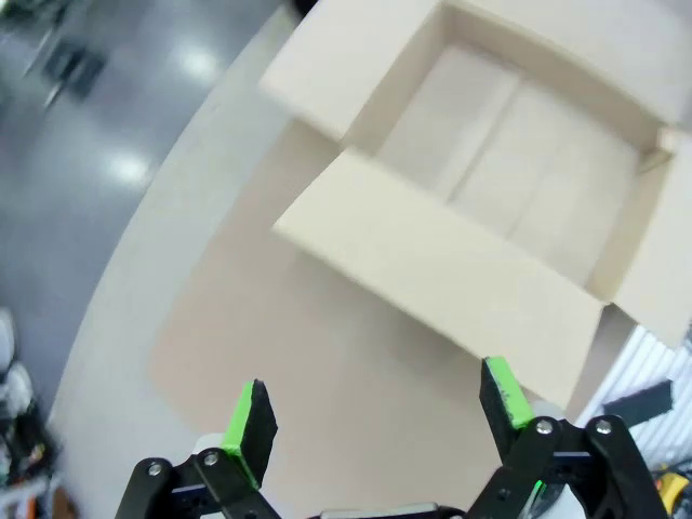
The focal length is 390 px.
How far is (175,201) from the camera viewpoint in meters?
1.655

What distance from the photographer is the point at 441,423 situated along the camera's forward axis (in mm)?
478

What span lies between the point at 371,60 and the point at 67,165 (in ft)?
7.657

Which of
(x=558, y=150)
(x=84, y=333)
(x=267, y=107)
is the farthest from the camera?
(x=84, y=333)

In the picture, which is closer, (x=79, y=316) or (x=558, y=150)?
(x=558, y=150)

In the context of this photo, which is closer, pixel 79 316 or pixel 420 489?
pixel 420 489

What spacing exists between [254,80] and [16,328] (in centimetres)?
223.3

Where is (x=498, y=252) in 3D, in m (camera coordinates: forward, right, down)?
(0.381, 0.159, -0.013)

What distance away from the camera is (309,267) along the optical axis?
21.31 inches

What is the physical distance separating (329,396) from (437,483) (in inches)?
7.75

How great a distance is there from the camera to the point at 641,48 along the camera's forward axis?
0.342 m

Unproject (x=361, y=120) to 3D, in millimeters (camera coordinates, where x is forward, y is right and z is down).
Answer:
(442, 21, -171)

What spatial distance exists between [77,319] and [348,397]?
194.4 centimetres

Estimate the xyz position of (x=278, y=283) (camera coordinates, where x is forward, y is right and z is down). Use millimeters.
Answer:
(551, -93, 26)

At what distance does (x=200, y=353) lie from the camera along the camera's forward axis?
1.886ft

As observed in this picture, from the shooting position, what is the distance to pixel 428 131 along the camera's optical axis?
514 millimetres

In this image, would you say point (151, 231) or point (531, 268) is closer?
point (531, 268)

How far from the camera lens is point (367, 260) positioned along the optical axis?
1.209ft

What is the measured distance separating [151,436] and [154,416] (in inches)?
4.24

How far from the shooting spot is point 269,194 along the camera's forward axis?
1.856 feet

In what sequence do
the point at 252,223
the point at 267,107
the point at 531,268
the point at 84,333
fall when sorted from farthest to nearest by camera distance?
1. the point at 84,333
2. the point at 267,107
3. the point at 252,223
4. the point at 531,268

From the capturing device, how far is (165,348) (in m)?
0.593

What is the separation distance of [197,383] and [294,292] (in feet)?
0.732
